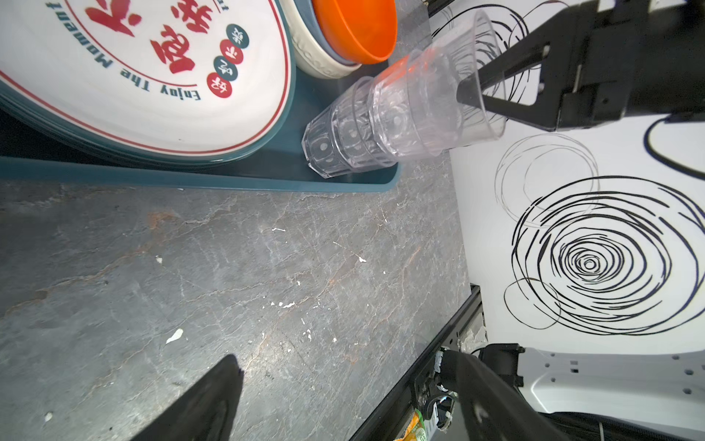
I'm trying to aim at the blue bowl @ (309, 17) — tell me the sideways and up/down shift.
a. left: 3.3 centimeters; down: 14.3 centimeters b. left: 3.3 centimeters; up: 14.3 centimeters c. right: 3.3 centimeters; up: 14.3 centimeters d. right: 3.3 centimeters; down: 14.3 centimeters
b

How far in front of the end effector tip, along its axis, is the blue bowl @ (309, 17)?
a. 21.0 centimeters b. 37.5 centimeters
a

